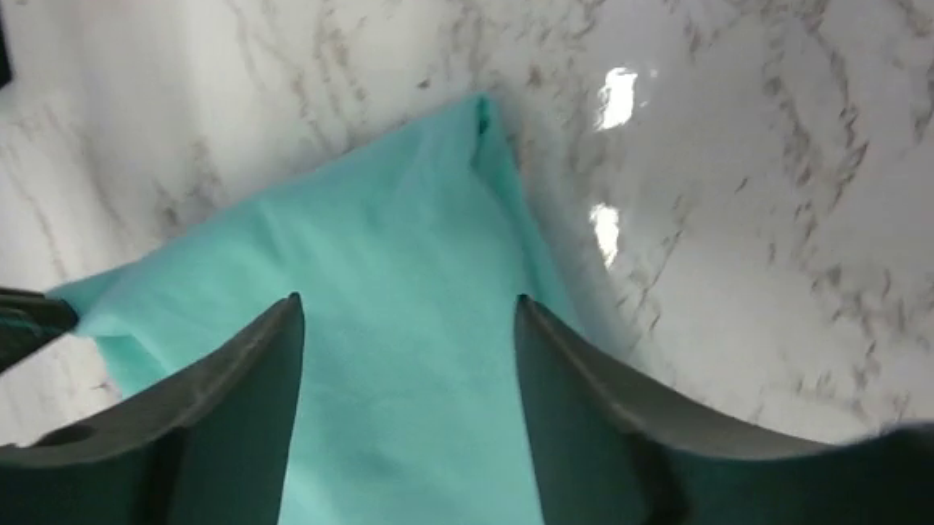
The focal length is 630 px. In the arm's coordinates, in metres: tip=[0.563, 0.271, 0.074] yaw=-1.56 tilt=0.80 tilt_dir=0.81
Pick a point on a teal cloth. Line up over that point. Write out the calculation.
Teal cloth: at (409, 247)
Where the gripper would land: (483, 265)
Gap right in the picture ≈ -0.022 m
Gap up in the picture ≈ 0.002 m
Picture right, in the arm's axes = (cos(yaw), sin(yaw)) = (cos(-1.56), sin(-1.56)) = (0.011, -1.000)
Picture up, in the arm's axes = (-sin(yaw), cos(yaw)) = (1.000, 0.011)
Move = gap right × picture right + gap up × picture up = -0.022 × (0.011, -1.000) + 0.002 × (1.000, 0.011) = (0.002, 0.022) m
Goal = tip + move = (0.563, 0.271) + (0.002, 0.022) = (0.565, 0.293) m
Distance to move = √(0.002² + 0.022²) = 0.022 m
Already lined up (within 0.02 m)? 0.022 ≥ 0.02, so no
